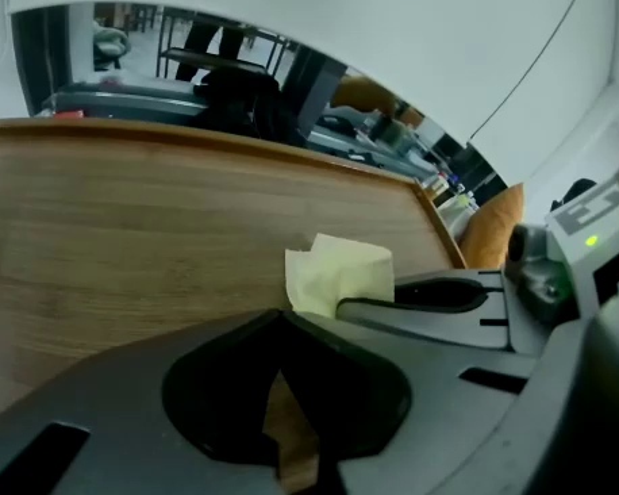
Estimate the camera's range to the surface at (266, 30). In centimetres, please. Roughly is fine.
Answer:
About 28 centimetres
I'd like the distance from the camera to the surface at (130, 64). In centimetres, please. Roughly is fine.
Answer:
About 107 centimetres
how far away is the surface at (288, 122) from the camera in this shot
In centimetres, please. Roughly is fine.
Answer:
About 52 centimetres
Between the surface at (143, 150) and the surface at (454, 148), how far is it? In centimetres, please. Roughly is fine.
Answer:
About 409 centimetres
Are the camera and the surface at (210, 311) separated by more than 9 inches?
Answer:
No
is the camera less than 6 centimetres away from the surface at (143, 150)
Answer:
No
